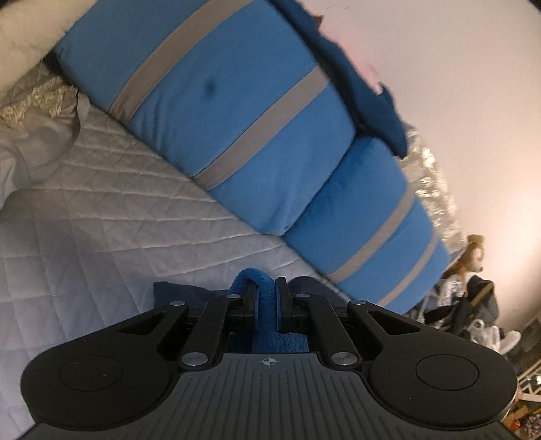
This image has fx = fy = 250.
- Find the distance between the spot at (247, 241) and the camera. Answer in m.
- About 0.459 metres.
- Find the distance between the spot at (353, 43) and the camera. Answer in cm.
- 57.8 centimetres or so.
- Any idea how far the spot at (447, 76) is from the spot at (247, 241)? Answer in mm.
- roughly 835 millimetres
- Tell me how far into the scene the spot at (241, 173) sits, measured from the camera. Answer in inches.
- The camera is 16.5 inches from the spot at (241, 173).
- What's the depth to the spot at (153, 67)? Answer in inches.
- 11.2 inches.
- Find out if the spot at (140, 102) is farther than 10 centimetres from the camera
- Yes
